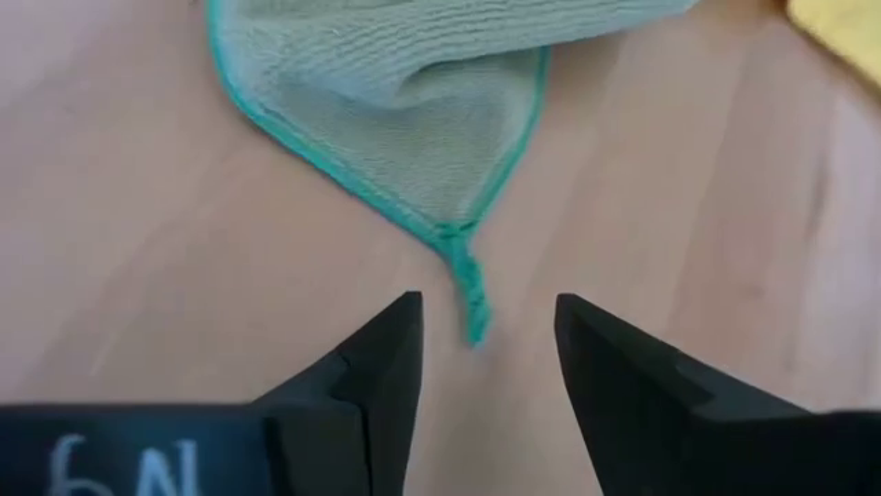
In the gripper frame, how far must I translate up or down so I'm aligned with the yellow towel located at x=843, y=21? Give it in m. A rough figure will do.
up 0.08 metres
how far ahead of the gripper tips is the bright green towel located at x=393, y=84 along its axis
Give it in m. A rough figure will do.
around 0.04 metres
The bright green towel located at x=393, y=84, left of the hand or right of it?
left
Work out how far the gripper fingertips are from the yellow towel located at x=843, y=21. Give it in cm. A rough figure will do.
around 25 centimetres
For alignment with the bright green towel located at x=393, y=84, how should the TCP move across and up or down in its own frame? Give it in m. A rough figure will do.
left 0.02 metres; up 0.05 metres
